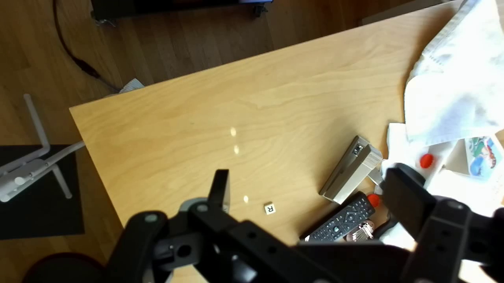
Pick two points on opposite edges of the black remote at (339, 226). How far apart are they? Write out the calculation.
Physical size: about 5.3 cm
Opposite edges: (330, 213), (346, 234)
Size in pixels = sqrt((346 - 330)^2 + (234 - 213)^2) = 26 px
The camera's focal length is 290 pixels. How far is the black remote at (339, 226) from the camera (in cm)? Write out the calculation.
Distance = focal length * physical size / size in pixels = 290 * 5.3 / 26 = 59.1 cm
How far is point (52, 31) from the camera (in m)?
1.081
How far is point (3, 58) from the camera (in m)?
1.070
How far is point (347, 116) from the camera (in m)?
0.558
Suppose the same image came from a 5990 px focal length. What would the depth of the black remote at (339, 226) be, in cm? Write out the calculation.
Distance = focal length * physical size / size in pixels = 5990 * 5.3 / 26 = 1221.0 cm
